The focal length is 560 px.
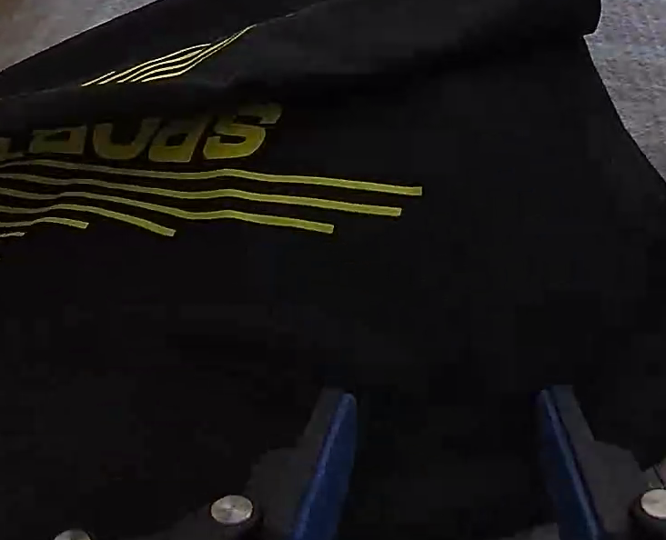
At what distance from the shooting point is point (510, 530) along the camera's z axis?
113 millimetres

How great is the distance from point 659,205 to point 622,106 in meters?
0.045

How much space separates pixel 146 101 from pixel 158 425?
4.11 inches

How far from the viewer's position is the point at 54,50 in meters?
0.235

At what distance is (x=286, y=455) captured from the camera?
0.096 meters

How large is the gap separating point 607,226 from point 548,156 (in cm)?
2.8

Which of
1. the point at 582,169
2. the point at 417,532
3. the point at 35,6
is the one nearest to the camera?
the point at 417,532

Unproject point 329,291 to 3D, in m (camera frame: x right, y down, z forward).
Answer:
(-0.001, 0.005, 0.144)

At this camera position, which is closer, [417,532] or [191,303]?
[417,532]

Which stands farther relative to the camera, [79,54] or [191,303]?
[79,54]

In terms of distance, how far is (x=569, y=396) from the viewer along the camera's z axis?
102 mm

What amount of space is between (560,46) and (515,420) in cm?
12.5

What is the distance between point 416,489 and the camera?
12.0 cm

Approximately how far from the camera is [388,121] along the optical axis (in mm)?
166

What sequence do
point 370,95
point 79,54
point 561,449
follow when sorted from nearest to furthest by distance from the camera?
point 561,449 < point 370,95 < point 79,54

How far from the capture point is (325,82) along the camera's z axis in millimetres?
171

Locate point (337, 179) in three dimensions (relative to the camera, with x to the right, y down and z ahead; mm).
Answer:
(1, -26, 160)

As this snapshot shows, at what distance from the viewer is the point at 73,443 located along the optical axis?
14.3cm

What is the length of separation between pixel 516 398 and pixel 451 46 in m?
0.110

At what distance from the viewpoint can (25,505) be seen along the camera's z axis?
13.6cm

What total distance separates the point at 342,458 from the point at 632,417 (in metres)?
0.068

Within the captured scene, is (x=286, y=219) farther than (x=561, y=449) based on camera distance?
Yes

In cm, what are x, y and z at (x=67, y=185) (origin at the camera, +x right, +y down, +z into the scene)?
(-9.9, -3.0, 19.0)
